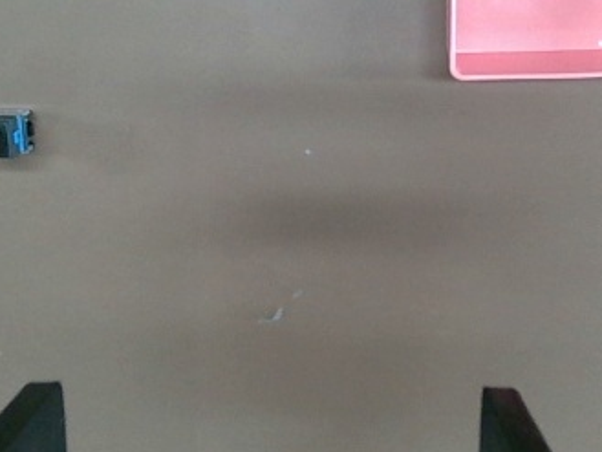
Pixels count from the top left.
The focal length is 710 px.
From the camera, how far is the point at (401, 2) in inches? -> 19.1 inches
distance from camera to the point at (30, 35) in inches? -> 20.0 inches
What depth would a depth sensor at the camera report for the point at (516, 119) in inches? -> 20.1 inches
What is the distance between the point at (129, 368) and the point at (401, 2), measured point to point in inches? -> 14.3 inches
